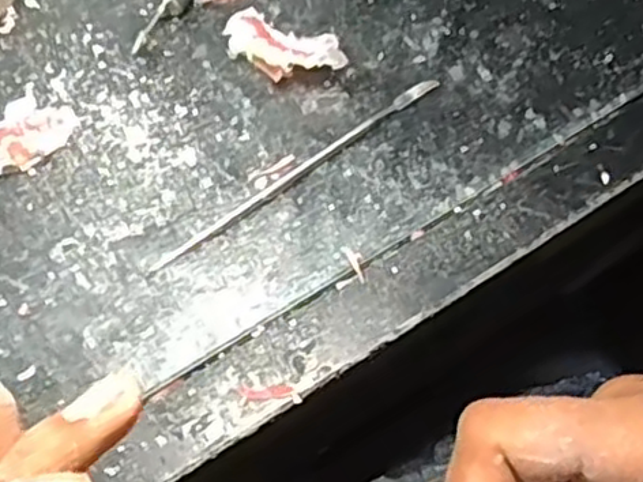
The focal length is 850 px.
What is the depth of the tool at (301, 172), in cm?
38.4
